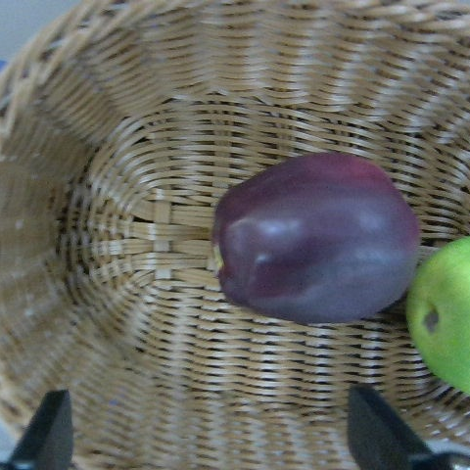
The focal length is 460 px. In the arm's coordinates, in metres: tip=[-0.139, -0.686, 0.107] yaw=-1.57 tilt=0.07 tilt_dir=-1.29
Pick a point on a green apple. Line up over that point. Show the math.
Green apple: pixel (446, 293)
Spot straight below the gripper: (182, 321)
Error right in the image ≈ 0.124 m
Error up in the image ≈ 0.022 m
Image right, in the arm's axes = (cos(yaw), sin(yaw)) = (cos(-1.57), sin(-1.57)) = (0.001, -1.000)
Image up, in the arm's axes = (-sin(yaw), cos(yaw)) = (1.000, 0.001)
Move = error right × image right + error up × image up = 0.124 × (0.001, -1.000) + 0.022 × (1.000, 0.001) = (0.022, -0.124) m
Goal = tip + move = (-0.139, -0.686) + (0.022, -0.124) = (-0.117, -0.810) m
Length of the move = √(0.022² + (-0.124)²) = 0.126 m
Lined up to begin with (within 0.02 m)? 0.126 ≥ 0.02, so no
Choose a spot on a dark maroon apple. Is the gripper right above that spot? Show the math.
Dark maroon apple: pixel (315, 237)
Spot straight below the gripper: (182, 321)
Error right in the image ≈ 0.049 m
Error up in the image ≈ 0.053 m
Image right, in the arm's axes = (cos(yaw), sin(yaw)) = (cos(-1.57), sin(-1.57)) = (0.001, -1.000)
Image up, in the arm's axes = (-sin(yaw), cos(yaw)) = (1.000, 0.001)
Move = error right × image right + error up × image up = 0.049 × (0.001, -1.000) + 0.053 × (1.000, 0.001) = (0.053, -0.049) m
Goal = tip + move = (-0.139, -0.686) + (0.053, -0.049) = (-0.086, -0.735) m
Length of the move = √(0.053² + (-0.049)²) = 0.072 m
Lined up (within 0.02 m)? 0.072 ≥ 0.02, so no
